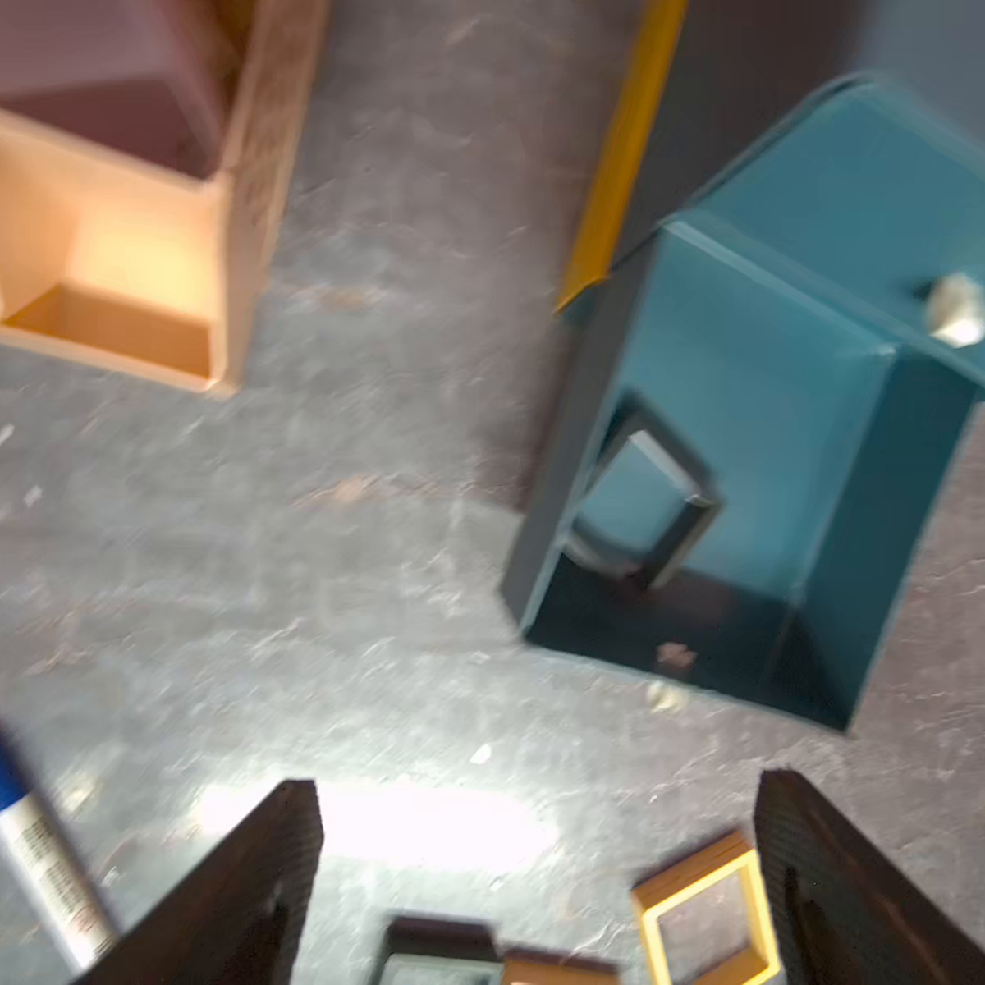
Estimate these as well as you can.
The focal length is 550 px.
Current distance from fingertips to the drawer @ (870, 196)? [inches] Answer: I'd put it at 7.3 inches.
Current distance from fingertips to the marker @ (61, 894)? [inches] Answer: I'd put it at 12.1 inches.
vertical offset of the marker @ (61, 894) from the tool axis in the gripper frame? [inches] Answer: It's 7.4 inches down in the gripper's frame.
